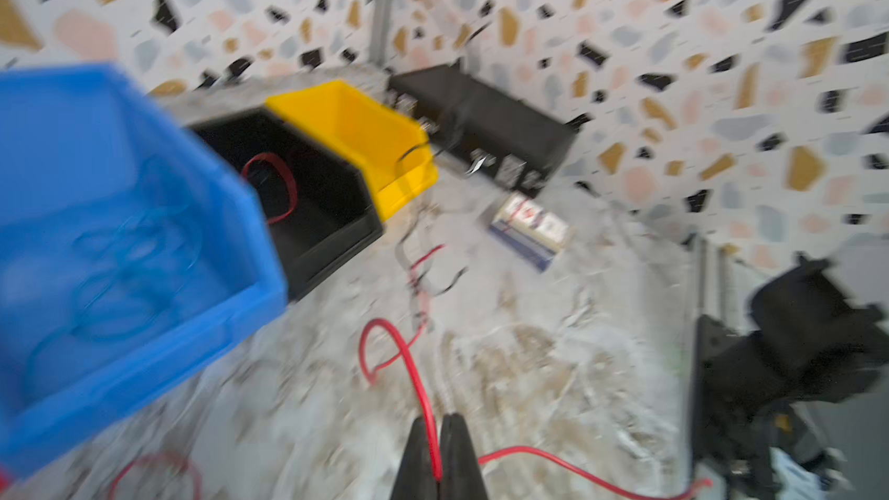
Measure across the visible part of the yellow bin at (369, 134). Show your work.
Actual span ≈ 18.7 cm
Opposite edges: (313, 87), (420, 192)
Span in the image = √((420 − 313)² + (192 − 87)²) = 150 px
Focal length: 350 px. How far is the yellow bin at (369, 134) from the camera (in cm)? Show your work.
Depth = focal length × actual span / span in the image = 350 × 18.7 / 150 = 43.6 cm
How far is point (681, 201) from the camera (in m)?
0.605
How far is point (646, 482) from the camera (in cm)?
28.0
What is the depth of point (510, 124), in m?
0.536
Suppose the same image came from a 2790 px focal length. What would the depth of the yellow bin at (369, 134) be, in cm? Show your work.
Depth = focal length × actual span / span in the image = 2790 × 18.7 / 150 = 347.8 cm
